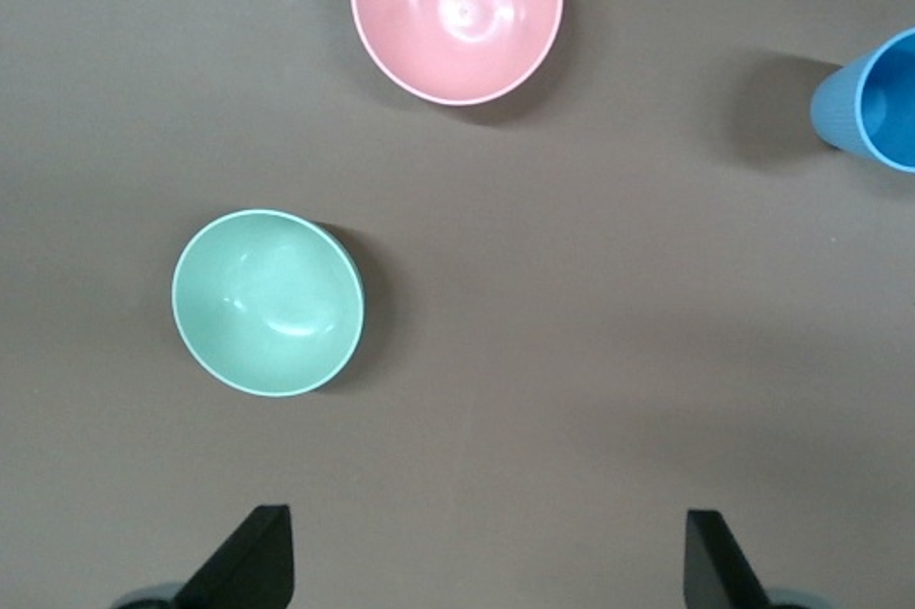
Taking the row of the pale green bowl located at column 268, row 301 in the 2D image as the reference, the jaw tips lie below it.
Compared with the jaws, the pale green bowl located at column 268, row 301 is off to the left.
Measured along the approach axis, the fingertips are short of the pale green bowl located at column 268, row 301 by 0.36 m.
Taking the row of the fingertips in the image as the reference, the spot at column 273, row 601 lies below it.
